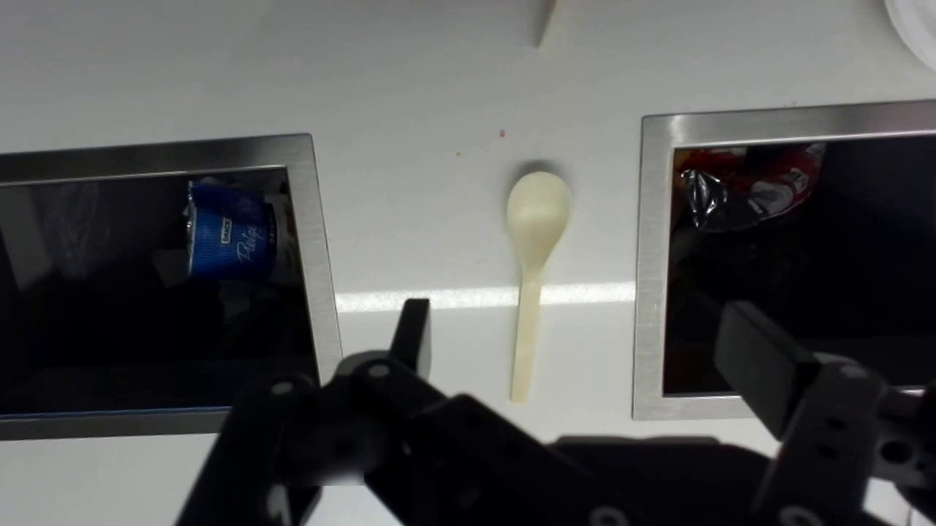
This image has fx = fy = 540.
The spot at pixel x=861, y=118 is 0.0 cm above the work surface.
